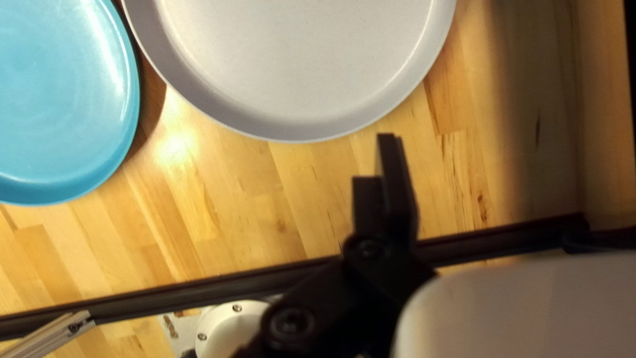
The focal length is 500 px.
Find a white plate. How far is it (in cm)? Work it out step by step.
Location: (291, 2)
Edges: (131, 26), (449, 26)
Span in the image = 449 - 131 = 318 px
Physical span ≈ 24.3 cm
Distance from the camera = focal length × physical span / span in the image = 500 × 24.3 / 318 = 38.2 cm
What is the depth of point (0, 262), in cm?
51.4
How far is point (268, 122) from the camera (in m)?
0.418
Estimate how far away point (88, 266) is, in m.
0.506
